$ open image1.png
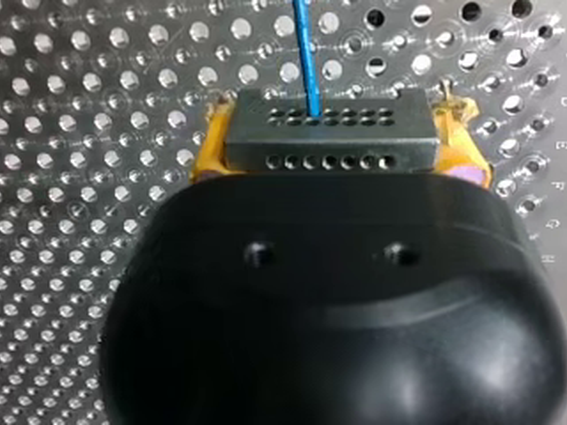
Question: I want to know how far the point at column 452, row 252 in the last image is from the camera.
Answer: 77 mm

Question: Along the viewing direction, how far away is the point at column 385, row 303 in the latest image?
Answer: 70 mm

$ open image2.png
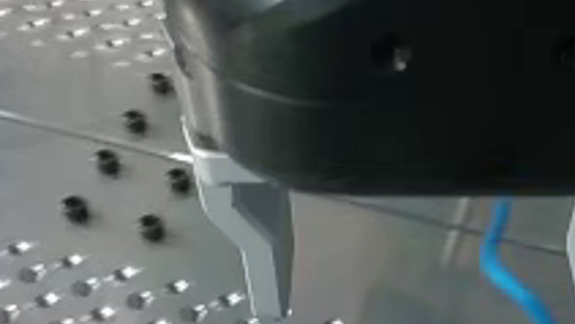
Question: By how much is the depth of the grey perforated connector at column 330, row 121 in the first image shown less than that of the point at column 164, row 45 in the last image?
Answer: 304 mm

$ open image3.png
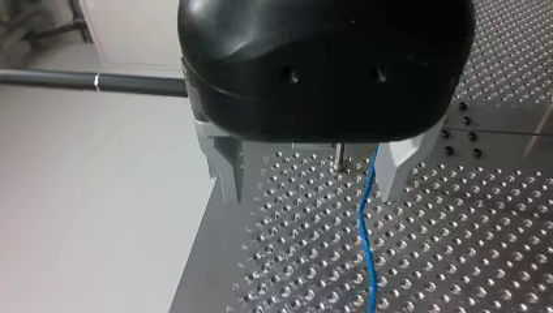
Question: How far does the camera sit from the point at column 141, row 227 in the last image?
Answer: 1291 mm

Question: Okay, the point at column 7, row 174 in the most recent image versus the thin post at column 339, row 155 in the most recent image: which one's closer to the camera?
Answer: the thin post at column 339, row 155 in the most recent image

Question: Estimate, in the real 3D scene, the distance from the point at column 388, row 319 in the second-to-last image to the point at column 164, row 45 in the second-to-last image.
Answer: 196 mm

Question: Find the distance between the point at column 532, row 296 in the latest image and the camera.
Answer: 326 mm

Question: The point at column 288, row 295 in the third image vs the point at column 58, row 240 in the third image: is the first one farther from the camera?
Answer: no

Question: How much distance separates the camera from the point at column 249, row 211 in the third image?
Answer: 397 mm

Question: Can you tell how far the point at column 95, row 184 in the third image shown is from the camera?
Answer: 1431 mm

